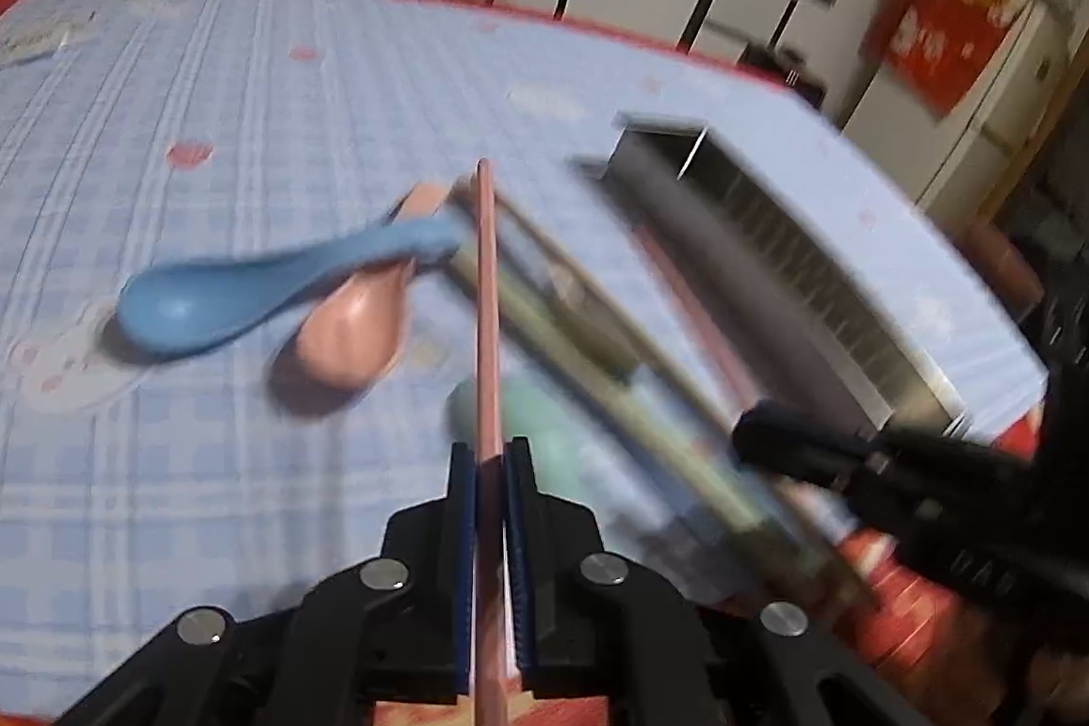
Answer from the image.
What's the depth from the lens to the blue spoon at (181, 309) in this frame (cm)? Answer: 18.9
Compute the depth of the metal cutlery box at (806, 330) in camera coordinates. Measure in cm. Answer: 26.2
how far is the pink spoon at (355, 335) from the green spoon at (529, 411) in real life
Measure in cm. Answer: 7.2
